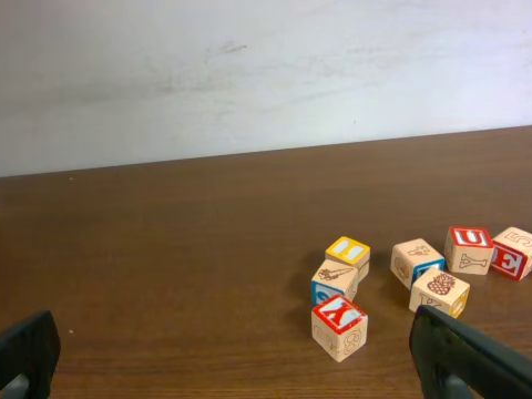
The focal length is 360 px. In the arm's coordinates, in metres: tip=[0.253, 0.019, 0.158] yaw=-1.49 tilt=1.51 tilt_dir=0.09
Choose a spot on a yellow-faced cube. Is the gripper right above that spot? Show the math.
Yellow-faced cube: at (347, 254)
Going straight down, the gripper lands: below the picture
Gap right in the picture: about 0.084 m
Gap up in the picture: about 0.190 m
Picture right, in the arm's axes = (cos(yaw), sin(yaw)) = (cos(-1.49), sin(-1.49)) = (0.081, -0.997)
Picture up, in the arm's axes = (-sin(yaw), cos(yaw)) = (0.997, 0.081)
Move = gap right * picture right + gap up * picture up = 0.084 * (0.081, -0.997) + 0.190 * (0.997, 0.081) = (0.196, -0.068) m
Target = tip + move = (0.253, 0.019) + (0.196, -0.068) = (0.449, -0.049) m
Length of the move = sqrt(0.196^2 + (-0.068)^2) = 0.207 m
Lined up (within 0.02 m)? 0.207 >= 0.02, so no
